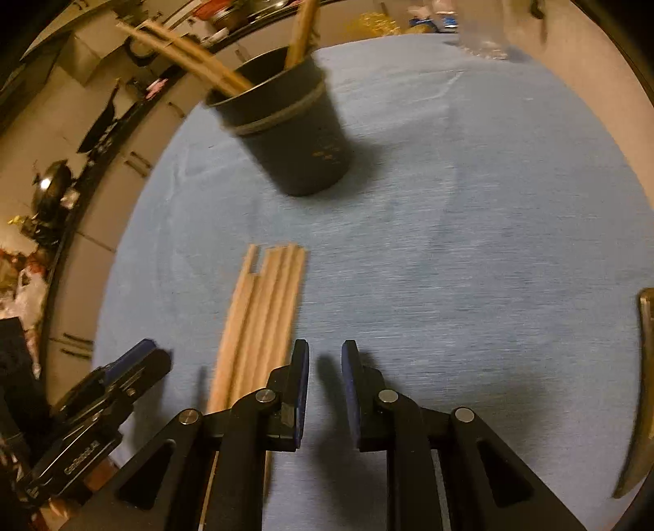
Which is closest to the camera between the surface at [278, 418] and the surface at [456, 217]?
=> the surface at [278, 418]
Please compare the surface at [379, 267] and the surface at [248, 286] and say which is nearer to the camera.
=> the surface at [379, 267]
Need depth of the surface at [513, 409] from the camera. Answer in mm. A rough figure will do.
=> roughly 93 millimetres
The surface at [513, 409] and the surface at [451, 288]: distance? Answer in mm. A rough figure will do.
=> roughly 81 millimetres
depth of the surface at [399, 400]
Answer in mm. A rough figure will do.
=> roughly 83 millimetres
